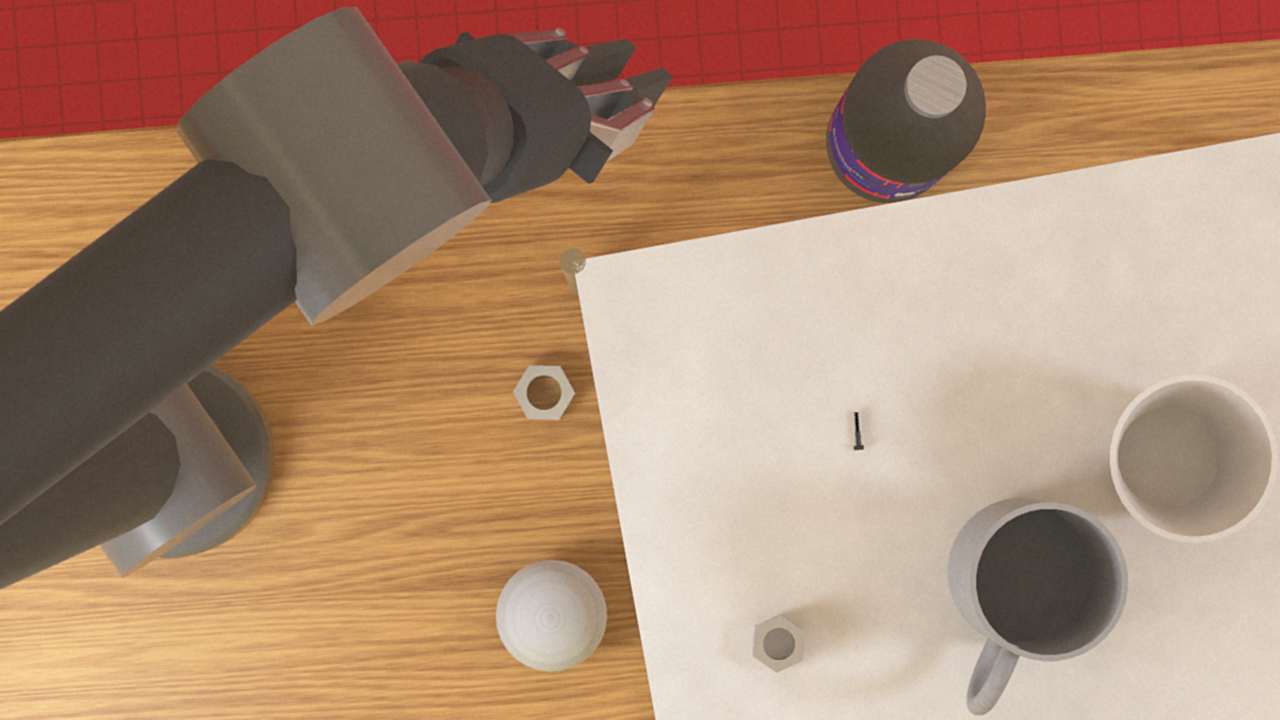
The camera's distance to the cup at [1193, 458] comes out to 5.3 ft.
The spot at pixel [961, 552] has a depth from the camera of 5.1 ft.
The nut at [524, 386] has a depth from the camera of 6.1 ft.
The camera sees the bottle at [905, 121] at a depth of 5.4 ft.
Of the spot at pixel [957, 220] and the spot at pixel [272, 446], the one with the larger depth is the spot at pixel [272, 446].
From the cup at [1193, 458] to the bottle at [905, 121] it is 0.8 ft.
